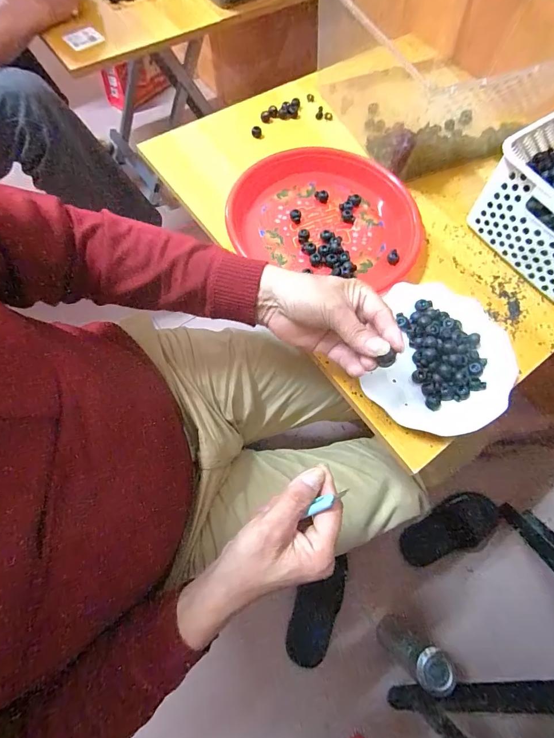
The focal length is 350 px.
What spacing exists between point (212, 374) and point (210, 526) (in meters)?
0.179

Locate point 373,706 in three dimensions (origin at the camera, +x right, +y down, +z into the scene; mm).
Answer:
(179, 631, 664)

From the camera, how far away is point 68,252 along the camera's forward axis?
301 mm

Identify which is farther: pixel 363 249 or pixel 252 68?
pixel 252 68

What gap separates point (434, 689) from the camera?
552 millimetres

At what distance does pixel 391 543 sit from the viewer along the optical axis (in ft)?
2.728

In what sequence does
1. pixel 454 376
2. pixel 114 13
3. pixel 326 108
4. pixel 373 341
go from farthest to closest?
pixel 114 13 > pixel 326 108 > pixel 454 376 > pixel 373 341

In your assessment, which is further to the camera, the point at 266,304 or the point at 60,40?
the point at 60,40

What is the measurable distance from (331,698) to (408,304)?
2.473ft

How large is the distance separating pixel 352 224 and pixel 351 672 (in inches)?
32.45

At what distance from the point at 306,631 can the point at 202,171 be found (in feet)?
3.082

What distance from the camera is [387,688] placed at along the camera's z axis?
674 millimetres

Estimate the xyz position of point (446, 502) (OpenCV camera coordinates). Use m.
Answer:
(0.395, 0.312, 0.832)

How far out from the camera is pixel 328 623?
0.763 metres

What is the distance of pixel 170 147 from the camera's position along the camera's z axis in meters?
0.562

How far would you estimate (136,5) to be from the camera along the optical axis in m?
0.669

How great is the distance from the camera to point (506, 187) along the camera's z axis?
431mm

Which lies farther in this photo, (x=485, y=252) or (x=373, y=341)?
(x=485, y=252)

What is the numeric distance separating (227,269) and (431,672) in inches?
26.58

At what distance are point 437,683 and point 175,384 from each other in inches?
24.08

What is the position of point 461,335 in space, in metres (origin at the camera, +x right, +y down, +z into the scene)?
(0.216, -0.040, 0.418)

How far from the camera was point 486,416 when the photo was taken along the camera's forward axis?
0.386 meters

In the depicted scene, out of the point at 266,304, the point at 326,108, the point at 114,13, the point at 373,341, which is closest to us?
the point at 373,341
